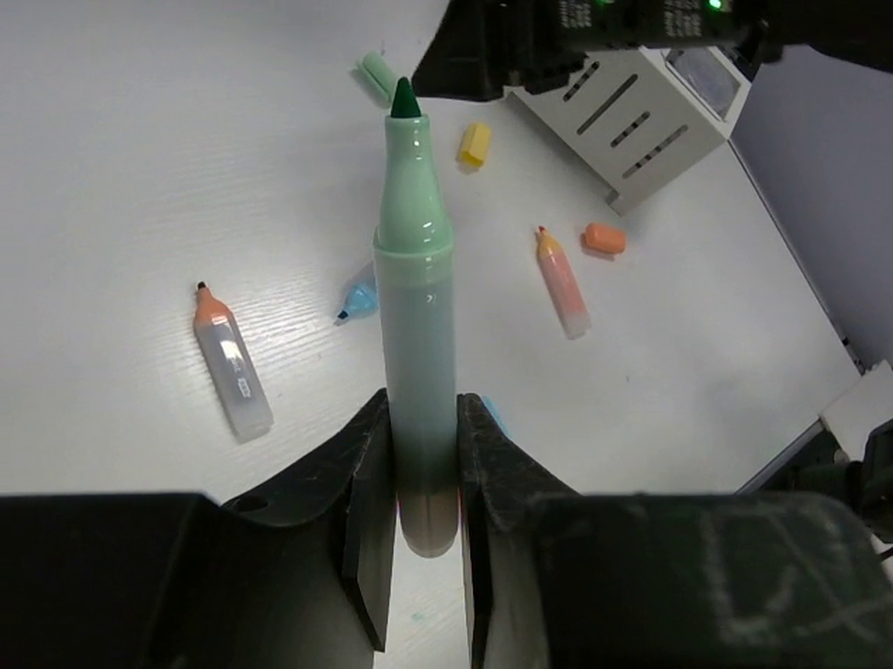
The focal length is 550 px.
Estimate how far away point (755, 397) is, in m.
0.566
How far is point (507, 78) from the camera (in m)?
0.323
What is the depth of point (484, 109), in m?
0.522
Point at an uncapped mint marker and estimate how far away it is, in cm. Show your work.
Pixel: (416, 321)
Edge pixels: (381, 318), (454, 317)
Span in the image = √((454 − 381)² + (318 − 317)²) = 73 px
Actual span ≈ 1.3 cm
Depth = focal length × actual span / span in the image = 550 × 1.3 / 73 = 9.8 cm
